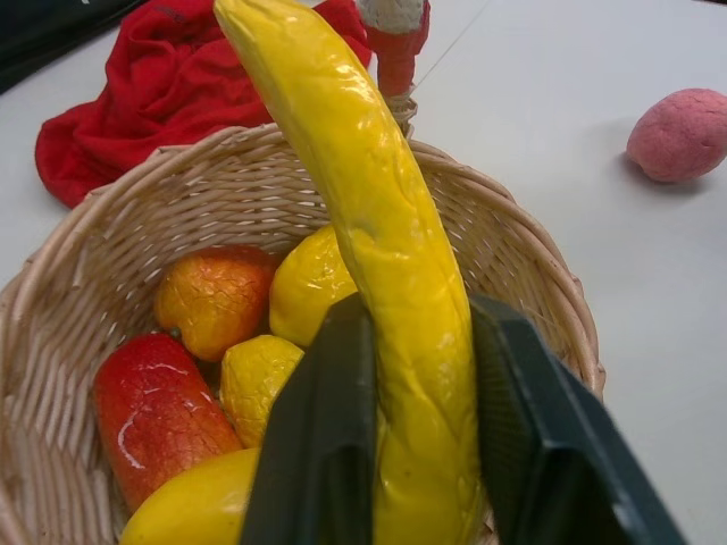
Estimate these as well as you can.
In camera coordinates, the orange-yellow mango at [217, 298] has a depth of 208 millimeters.
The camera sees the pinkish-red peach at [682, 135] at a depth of 282 millimeters.
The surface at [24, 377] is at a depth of 162 millimeters.
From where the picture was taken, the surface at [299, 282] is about 205 millimeters away.
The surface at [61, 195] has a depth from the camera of 320 millimeters.
